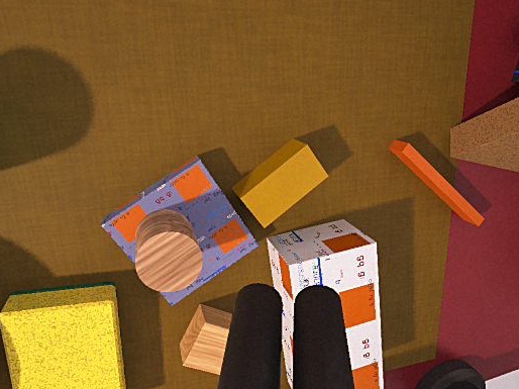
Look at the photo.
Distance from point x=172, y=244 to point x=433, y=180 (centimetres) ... 23.8
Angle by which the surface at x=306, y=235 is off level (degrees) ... 90
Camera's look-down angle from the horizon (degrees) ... 69
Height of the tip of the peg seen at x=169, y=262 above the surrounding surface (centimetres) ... 5.1
